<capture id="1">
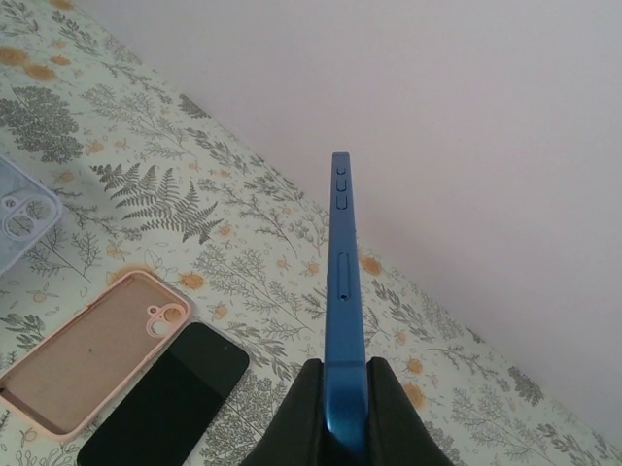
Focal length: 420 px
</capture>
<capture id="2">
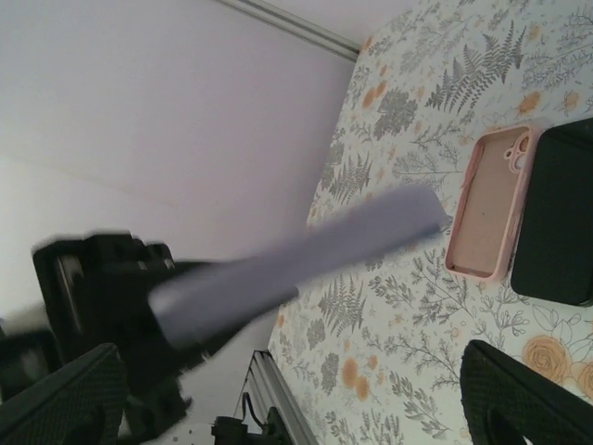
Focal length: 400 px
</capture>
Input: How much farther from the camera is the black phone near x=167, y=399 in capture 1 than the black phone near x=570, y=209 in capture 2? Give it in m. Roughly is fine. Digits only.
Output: 0.06
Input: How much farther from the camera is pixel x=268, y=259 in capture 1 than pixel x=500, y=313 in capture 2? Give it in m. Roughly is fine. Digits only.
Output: 0.15
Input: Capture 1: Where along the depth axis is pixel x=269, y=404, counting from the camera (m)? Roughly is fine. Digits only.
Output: 0.40
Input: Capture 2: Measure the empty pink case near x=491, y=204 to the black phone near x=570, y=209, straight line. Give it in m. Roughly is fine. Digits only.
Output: 0.09
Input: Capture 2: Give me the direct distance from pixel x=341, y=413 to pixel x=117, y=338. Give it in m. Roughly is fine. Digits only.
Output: 0.46
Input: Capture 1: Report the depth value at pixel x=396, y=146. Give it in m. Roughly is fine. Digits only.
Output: 0.49
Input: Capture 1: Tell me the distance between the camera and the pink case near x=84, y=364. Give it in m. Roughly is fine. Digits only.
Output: 0.37
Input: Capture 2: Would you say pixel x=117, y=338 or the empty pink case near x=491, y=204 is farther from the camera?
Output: empty pink case near x=491, y=204
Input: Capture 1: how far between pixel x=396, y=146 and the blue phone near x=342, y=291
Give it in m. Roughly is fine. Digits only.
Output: 0.42
